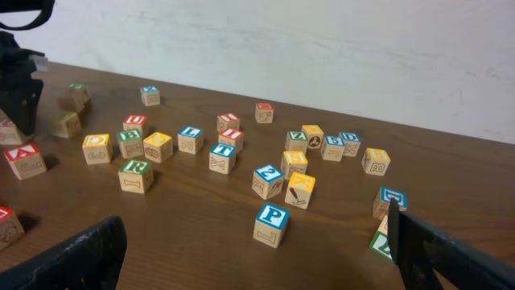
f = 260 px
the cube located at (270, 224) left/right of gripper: right
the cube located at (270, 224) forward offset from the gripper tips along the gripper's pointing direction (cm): 13.9
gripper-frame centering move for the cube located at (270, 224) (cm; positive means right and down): [1.5, 11.6]
